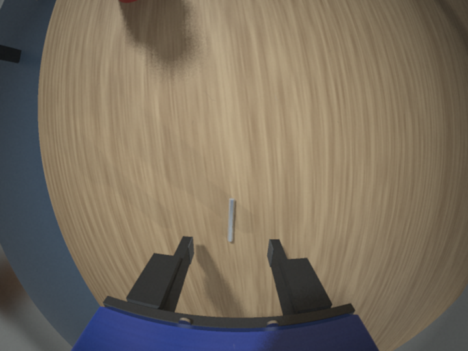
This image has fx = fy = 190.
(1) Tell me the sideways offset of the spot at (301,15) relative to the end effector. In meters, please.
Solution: 0.056 meters to the right.
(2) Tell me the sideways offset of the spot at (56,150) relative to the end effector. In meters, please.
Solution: 0.177 meters to the left.
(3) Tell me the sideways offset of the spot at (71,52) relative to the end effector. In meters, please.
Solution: 0.159 meters to the left.
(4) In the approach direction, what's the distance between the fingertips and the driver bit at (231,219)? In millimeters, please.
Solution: About 8 millimeters.
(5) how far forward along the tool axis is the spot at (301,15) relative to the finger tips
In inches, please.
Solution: About 0.4 inches.
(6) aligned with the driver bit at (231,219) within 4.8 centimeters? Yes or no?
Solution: Yes.
